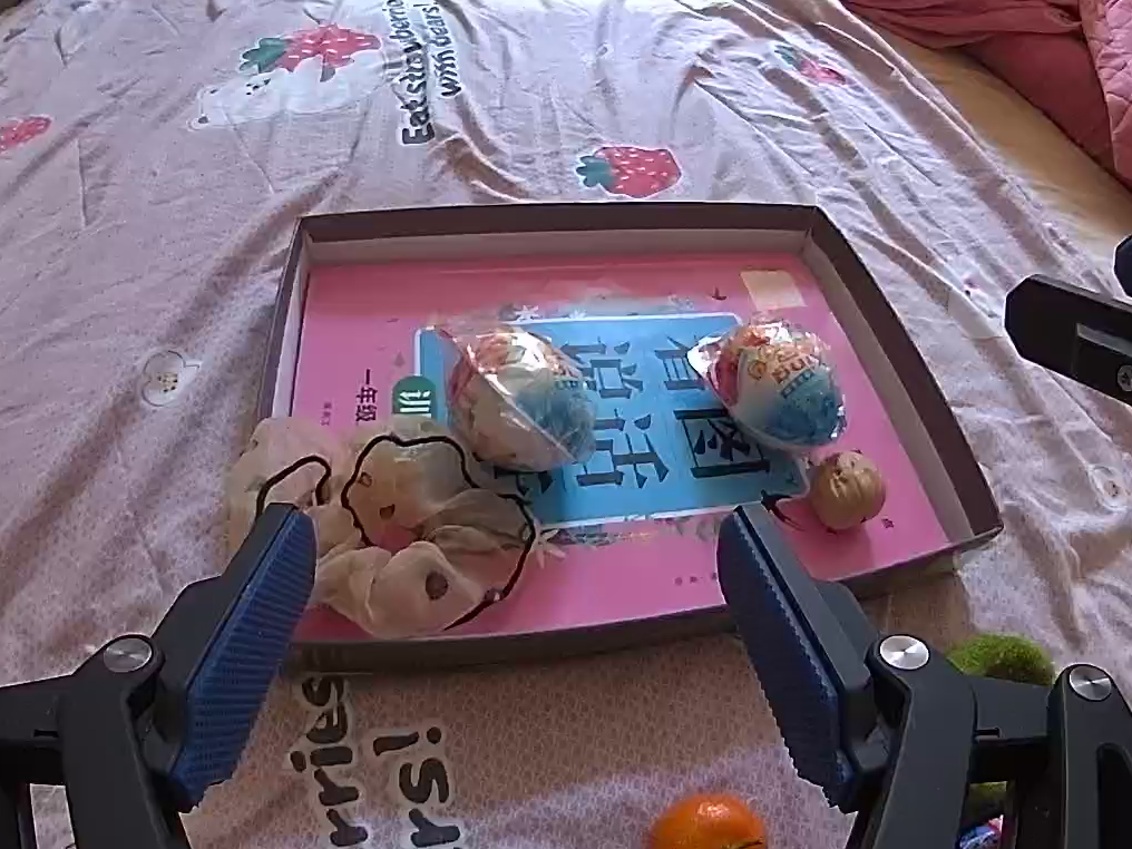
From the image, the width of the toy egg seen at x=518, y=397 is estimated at 5 cm.
